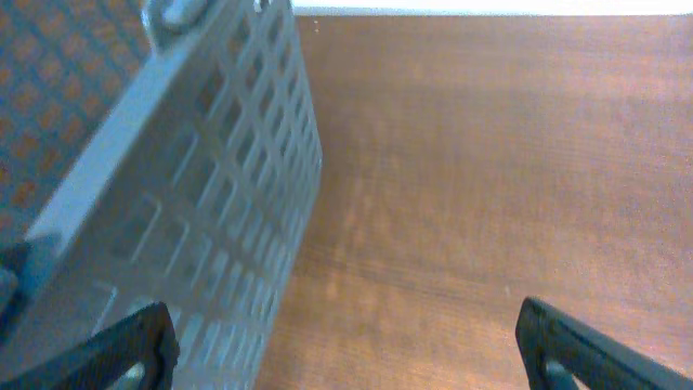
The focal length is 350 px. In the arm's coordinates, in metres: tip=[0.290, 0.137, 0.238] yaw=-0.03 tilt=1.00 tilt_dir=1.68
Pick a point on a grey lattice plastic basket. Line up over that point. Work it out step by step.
Grey lattice plastic basket: pixel (171, 221)
Spot straight below the gripper: (400, 376)
Offset right in the image ≈ -0.078 m
Offset up in the image ≈ 0.045 m
Image right, in the arm's axes = (cos(yaw), sin(yaw)) = (cos(-0.03), sin(-0.03)) = (1.000, -0.030)
Image up, in the arm's axes = (-sin(yaw), cos(yaw)) = (0.030, 1.000)
Move = offset right · image right + offset up · image up = -0.078 · (1.000, -0.030) + 0.045 · (0.030, 1.000) = (-0.077, 0.047) m
New position = tip + move = (0.290, 0.137) + (-0.077, 0.047) = (0.213, 0.184) m
Length of the move = √((-0.077)² + 0.047²) = 0.090 m
Lined up before the move (within 0.02 m)? 0.090 ≥ 0.02, so no
